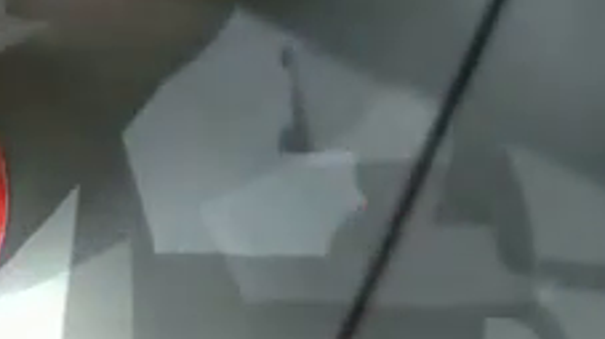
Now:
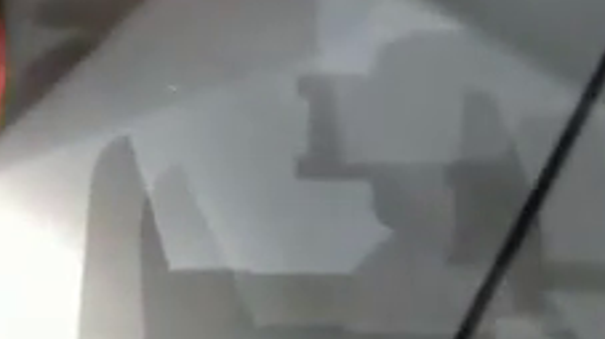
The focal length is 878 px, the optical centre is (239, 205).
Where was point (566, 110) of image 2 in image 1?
[426, 122]
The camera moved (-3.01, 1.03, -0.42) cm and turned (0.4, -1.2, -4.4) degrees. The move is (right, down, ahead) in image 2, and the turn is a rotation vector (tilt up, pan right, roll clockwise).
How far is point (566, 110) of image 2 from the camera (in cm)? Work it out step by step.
In image 1: (426, 122)
Lens distortion: small
Corrected for the turn = (426, 122) rotated by (-0.4, 1.2, 4.4) degrees = (451, 143)
Shift in x = 451 - 566 = -115 px
Pixels from centre = 451 - 239 = 212 px
Depth = (focal length × move right - pixels from centre × move ahead) / shift = (878 × (-3.01) - 212 × (-0.42)) / (-115) = (-2642.78 - (-89.04)) / (-115) = -2553.74 / (-115) = 22.2 cm
